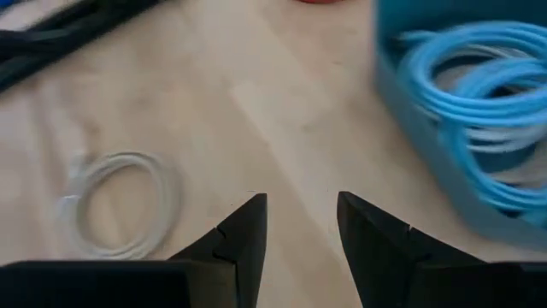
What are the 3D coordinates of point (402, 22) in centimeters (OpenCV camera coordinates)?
(14.0, -14.7, 30.2)

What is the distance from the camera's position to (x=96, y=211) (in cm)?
32.7

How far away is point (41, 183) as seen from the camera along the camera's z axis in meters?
0.352

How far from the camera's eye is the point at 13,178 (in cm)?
36.2

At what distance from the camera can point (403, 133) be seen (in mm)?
301

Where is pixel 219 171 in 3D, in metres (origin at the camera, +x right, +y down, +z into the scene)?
(-0.065, 0.018, 0.323)

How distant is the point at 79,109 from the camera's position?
385mm

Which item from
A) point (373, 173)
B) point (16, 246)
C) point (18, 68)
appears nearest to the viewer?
point (373, 173)

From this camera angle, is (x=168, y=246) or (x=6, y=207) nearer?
(x=168, y=246)

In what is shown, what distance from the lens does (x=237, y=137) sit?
1.097ft

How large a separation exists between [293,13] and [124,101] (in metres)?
0.266

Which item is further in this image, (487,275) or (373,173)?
(373,173)

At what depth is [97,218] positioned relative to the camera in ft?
1.064

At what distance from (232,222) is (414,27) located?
33.7cm

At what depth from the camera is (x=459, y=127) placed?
0.237 m

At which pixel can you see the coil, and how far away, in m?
[120, 201], 0.328 m

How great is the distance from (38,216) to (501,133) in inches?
20.27

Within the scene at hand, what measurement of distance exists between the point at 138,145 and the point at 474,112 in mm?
360
